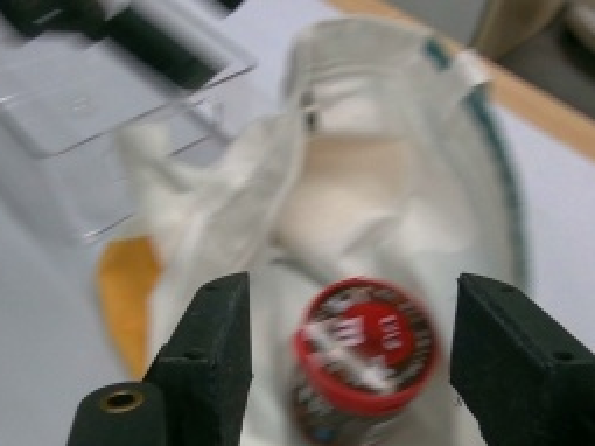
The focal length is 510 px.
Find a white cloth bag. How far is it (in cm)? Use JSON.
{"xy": [360, 185], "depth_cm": 30.9}
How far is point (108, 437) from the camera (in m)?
0.061
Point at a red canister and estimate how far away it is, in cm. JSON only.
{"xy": [362, 339], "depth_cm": 22.9}
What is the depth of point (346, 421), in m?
0.236
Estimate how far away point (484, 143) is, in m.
0.248
